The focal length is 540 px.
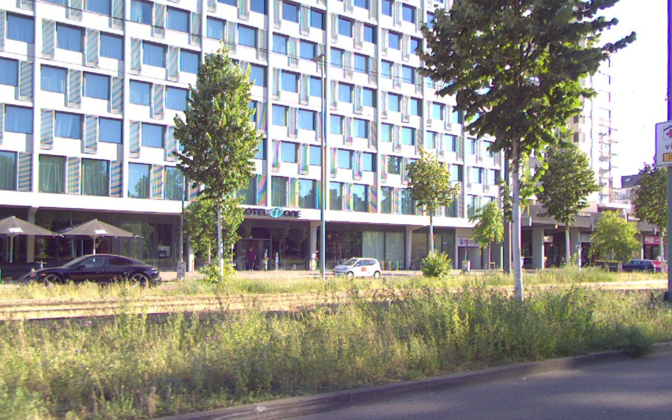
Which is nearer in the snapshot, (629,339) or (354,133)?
(629,339)

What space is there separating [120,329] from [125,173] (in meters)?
31.4

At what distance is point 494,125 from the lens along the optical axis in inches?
350

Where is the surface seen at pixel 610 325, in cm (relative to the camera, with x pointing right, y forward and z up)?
(390, 821, -160)

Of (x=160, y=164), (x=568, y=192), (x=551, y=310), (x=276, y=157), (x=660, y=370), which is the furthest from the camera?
(x=276, y=157)

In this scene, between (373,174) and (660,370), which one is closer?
(660,370)

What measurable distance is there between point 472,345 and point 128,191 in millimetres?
33666

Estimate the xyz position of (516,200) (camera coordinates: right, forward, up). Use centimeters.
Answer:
(288, 918, 14)

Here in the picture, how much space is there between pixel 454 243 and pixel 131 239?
33317mm

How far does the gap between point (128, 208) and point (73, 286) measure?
24831 mm

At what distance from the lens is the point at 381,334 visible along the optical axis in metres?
6.53

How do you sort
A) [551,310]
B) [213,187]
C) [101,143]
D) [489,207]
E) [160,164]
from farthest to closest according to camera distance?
[489,207] > [160,164] > [101,143] > [213,187] > [551,310]

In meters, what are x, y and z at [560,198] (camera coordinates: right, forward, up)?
(11.44, 29.66, 0.52)

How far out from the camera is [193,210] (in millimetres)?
30706

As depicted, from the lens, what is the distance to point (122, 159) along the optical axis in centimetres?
3592

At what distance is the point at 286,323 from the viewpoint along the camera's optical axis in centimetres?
770

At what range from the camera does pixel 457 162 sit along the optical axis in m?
57.3

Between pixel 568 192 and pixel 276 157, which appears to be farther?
pixel 276 157

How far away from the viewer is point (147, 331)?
756 cm

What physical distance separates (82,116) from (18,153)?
466 cm

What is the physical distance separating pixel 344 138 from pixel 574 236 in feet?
102

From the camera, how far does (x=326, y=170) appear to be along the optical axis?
153 ft

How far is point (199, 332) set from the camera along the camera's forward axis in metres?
7.28
